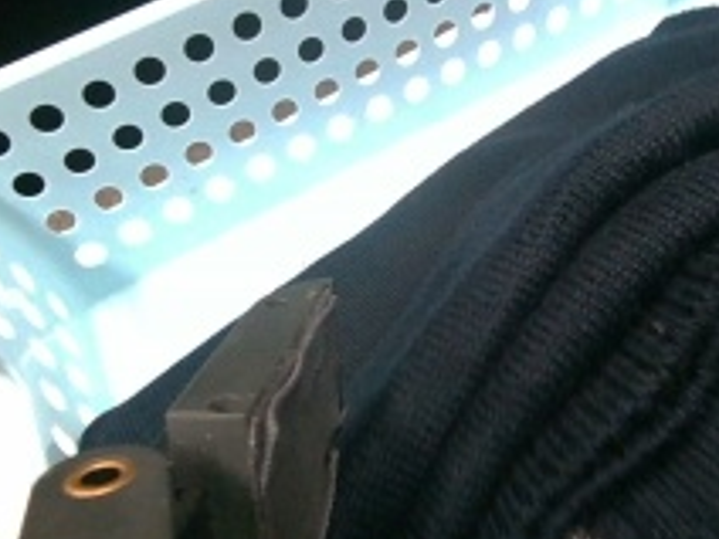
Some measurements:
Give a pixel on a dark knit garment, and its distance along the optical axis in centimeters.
(703, 300), 8 cm
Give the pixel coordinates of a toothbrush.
I don't see any toothbrush in this image.
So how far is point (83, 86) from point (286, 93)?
Estimated: 6 cm.
